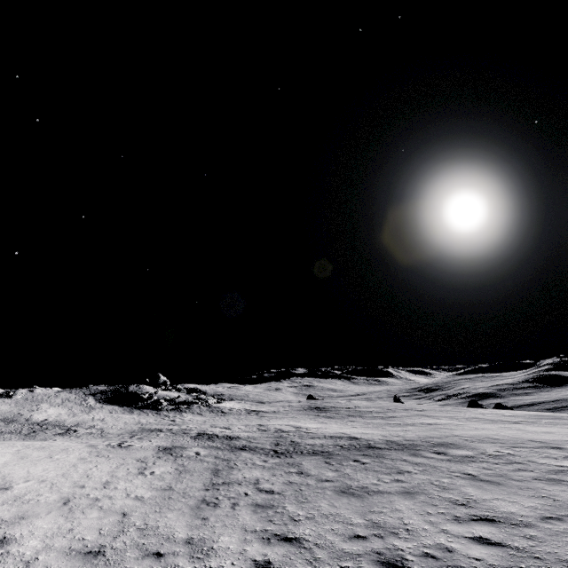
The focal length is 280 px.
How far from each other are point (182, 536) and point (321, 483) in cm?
482

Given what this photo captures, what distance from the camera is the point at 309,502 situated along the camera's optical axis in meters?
7.94

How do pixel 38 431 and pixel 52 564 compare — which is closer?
pixel 52 564

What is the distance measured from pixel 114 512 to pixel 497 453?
13948mm

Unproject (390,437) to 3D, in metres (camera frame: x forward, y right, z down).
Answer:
(17.25, 6.44, 9.30)

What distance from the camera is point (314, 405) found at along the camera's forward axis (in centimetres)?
4488

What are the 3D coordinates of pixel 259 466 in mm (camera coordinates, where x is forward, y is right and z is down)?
(12203, -1049, 7837)

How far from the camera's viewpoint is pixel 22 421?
2769cm

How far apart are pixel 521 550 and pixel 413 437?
12768 millimetres

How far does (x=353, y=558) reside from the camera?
5.11 metres

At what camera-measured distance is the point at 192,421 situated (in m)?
30.8

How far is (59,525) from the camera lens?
6.93 meters

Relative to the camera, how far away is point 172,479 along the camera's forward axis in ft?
35.5

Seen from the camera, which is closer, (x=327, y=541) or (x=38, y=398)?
(x=327, y=541)

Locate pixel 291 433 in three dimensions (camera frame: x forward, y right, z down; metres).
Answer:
(20.86, 0.55, 10.98)

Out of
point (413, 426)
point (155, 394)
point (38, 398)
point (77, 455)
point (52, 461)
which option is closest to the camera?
point (52, 461)

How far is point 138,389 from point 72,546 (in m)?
45.4

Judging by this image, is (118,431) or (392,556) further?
(118,431)

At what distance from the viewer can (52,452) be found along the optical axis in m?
13.8

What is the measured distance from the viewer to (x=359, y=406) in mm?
39125

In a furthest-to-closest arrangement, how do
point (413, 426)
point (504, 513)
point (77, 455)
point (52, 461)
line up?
point (413, 426), point (77, 455), point (52, 461), point (504, 513)

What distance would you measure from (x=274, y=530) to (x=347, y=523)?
5.51 ft

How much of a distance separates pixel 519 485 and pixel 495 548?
4.26 m
